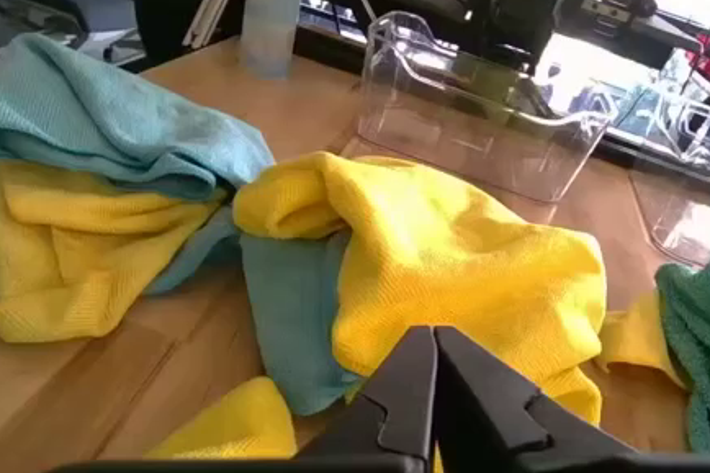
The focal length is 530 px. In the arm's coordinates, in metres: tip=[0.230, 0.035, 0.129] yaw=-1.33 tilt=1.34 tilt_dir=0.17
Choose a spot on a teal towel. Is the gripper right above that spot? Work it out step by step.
Teal towel: at (292, 267)
Spot straight below the gripper: below the image
Gap right in the image ≈ -0.037 m
Gap up in the image ≈ 0.153 m
Image right, in the arm's axes = (cos(yaw), sin(yaw)) = (cos(-1.33), sin(-1.33)) = (0.238, -0.971)
Image up, in the arm's axes = (-sin(yaw), cos(yaw)) = (0.971, 0.238)
Move = gap right · image right + gap up · image up = -0.037 · (0.238, -0.971) + 0.153 · (0.971, 0.238) = (0.140, 0.072) m
Goal = tip + move = (0.230, 0.035) + (0.140, 0.072) = (0.370, 0.107) m
Length of the move = √(0.140² + 0.072²) = 0.157 m
Lined up (within 0.02 m)? 0.157 ≥ 0.02, so no
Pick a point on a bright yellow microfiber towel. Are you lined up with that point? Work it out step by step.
Bright yellow microfiber towel: at (241, 429)
Spot straight below the gripper: below the image
Gap right in the image ≈ -0.041 m
Gap up in the image ≈ 0.065 m
Image right, in the arm's axes = (cos(yaw), sin(yaw)) = (cos(-1.33), sin(-1.33)) = (0.238, -0.971)
Image up, in the arm's axes = (-sin(yaw), cos(yaw)) = (0.971, 0.238)
Move = gap right · image right + gap up · image up = -0.041 · (0.238, -0.971) + 0.065 · (0.971, 0.238) = (0.053, 0.055) m
Goal = tip + move = (0.230, 0.035) + (0.053, 0.055) = (0.283, 0.090) m
Length of the move = √(0.053² + 0.055²) = 0.076 m
Lined up (within 0.02 m)? 0.076 ≥ 0.02, so no
